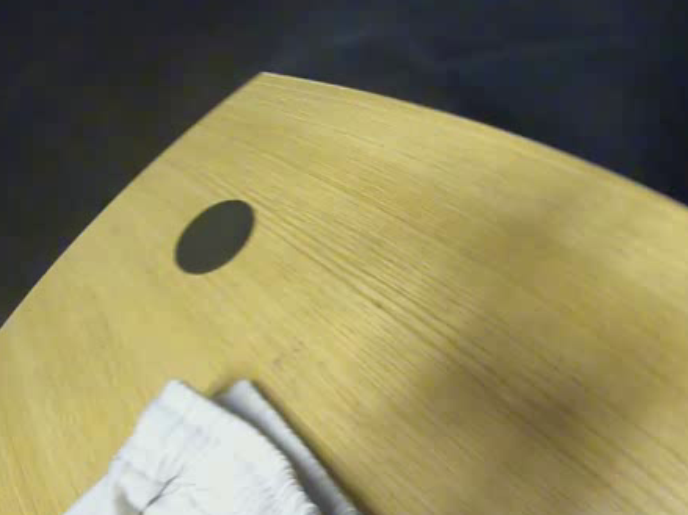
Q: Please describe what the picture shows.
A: The picture shows a light-coloured wooden surface with curved edges and a dark oval spot, with folded white fabric at the bottom and a dark area beyond the surface.
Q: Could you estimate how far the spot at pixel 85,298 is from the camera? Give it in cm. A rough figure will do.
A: 33
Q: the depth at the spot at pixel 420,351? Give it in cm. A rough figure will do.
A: 20
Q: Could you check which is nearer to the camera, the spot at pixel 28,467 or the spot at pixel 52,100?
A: spot at pixel 28,467
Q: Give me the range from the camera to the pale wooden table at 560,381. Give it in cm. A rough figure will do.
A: 17
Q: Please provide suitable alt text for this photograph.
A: A pale wooden tabletop bearing a dark oval mark and a piece of white fabric, set against a dark background.
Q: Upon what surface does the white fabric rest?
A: On a wooden tabletop.
